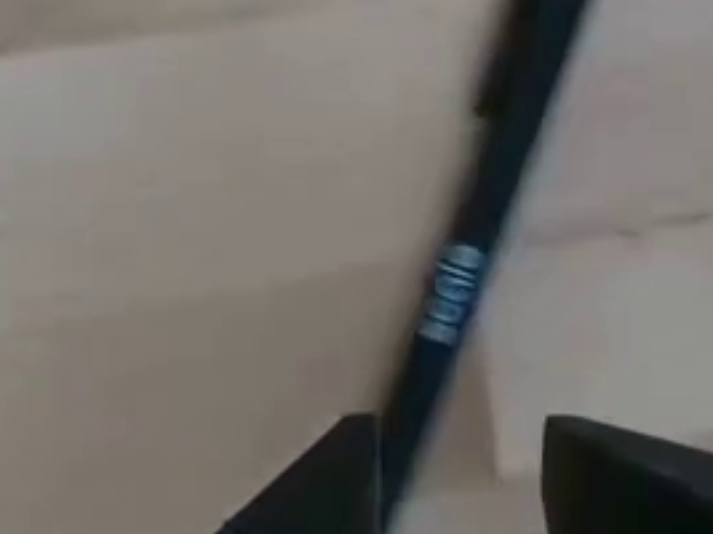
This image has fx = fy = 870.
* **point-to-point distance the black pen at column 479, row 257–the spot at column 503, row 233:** 0.6 cm.
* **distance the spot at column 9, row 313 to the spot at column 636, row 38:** 12.1 cm.
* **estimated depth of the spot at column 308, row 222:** 15.6 cm.
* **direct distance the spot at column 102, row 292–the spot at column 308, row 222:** 3.7 cm.
